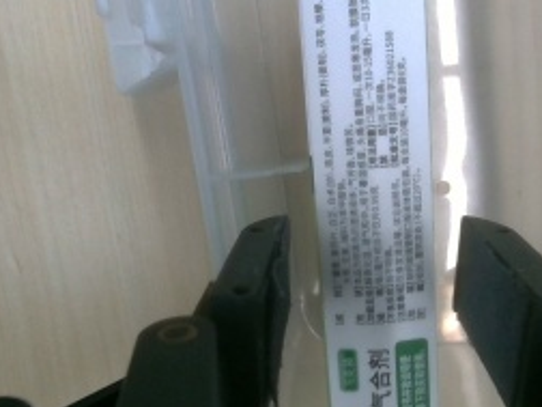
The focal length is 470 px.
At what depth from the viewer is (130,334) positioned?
228mm

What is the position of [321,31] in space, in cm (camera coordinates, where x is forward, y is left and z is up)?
(10.5, -1.2, 3.8)

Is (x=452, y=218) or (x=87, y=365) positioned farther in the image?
(x=87, y=365)

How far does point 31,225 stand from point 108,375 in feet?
0.260

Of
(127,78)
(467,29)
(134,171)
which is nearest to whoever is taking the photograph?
(127,78)

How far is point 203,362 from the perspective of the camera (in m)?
0.064

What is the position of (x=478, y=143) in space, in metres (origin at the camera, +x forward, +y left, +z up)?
(0.197, -0.091, 0.027)

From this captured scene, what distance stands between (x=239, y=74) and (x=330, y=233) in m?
0.114

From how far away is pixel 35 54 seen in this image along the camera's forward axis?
0.211 metres

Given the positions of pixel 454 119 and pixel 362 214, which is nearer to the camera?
pixel 362 214

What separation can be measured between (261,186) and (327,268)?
10.6 centimetres

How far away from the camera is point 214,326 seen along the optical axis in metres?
0.072

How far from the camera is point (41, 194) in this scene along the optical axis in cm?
22.1

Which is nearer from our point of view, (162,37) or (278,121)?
(162,37)

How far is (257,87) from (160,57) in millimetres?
86

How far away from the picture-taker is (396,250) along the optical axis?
0.111 meters

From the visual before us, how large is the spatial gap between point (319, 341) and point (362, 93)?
5.69 inches

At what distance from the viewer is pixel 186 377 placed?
0.062 meters

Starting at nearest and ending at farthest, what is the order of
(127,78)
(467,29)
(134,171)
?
(127,78) < (467,29) < (134,171)

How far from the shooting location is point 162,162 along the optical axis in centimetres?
21.3

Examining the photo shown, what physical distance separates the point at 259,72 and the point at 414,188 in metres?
0.113

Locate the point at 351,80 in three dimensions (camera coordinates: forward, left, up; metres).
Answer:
(0.106, -0.018, 0.028)

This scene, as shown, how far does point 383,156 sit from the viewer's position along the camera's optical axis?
108mm
